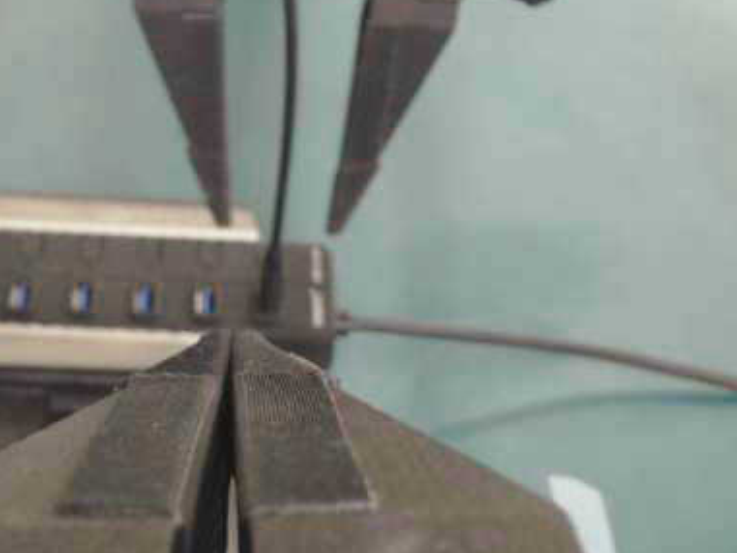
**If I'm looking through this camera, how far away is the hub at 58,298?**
~348 millimeters

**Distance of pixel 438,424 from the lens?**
~397 millimeters

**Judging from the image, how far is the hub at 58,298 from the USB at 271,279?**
~62 millimeters

